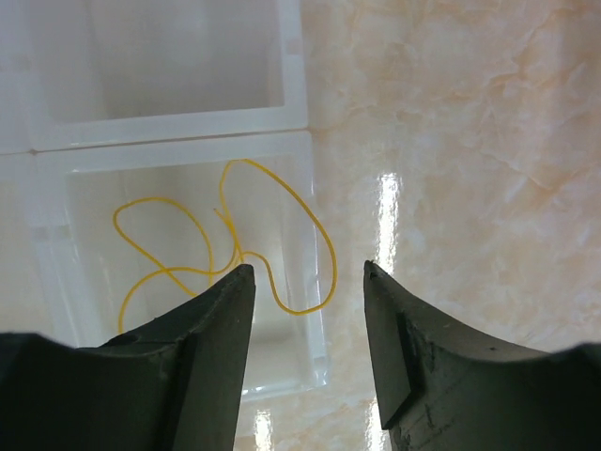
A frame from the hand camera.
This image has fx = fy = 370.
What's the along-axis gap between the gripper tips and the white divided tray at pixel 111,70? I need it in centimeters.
Roughly 12.9 centimeters
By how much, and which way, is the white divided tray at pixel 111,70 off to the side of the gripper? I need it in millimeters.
119 millimeters to the left
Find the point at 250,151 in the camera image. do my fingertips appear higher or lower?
Lower
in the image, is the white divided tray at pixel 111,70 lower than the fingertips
No
